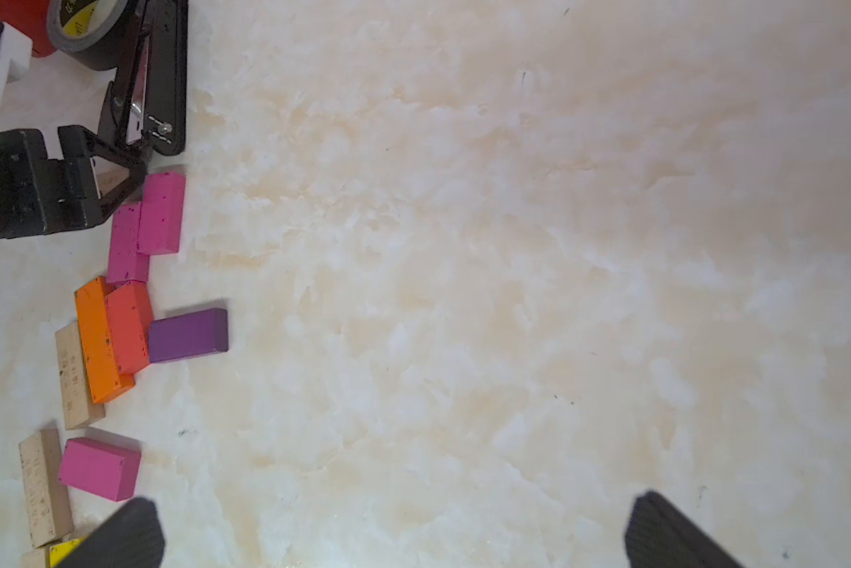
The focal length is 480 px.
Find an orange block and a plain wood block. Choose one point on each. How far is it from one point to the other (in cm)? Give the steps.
Orange block: pixel (110, 380), depth ≈ 36.3 cm
Plain wood block: pixel (48, 497), depth ≈ 35.9 cm
Gap across the image ≈ 9.1 cm
Depth gap = 36.3 - 35.9 = 0.4 cm
Distance = √(gap across the image² + depth gap²) = √(9.1² + 0.4²) = 9.1 cm
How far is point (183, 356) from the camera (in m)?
0.347
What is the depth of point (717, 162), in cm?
26.8
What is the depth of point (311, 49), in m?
0.381
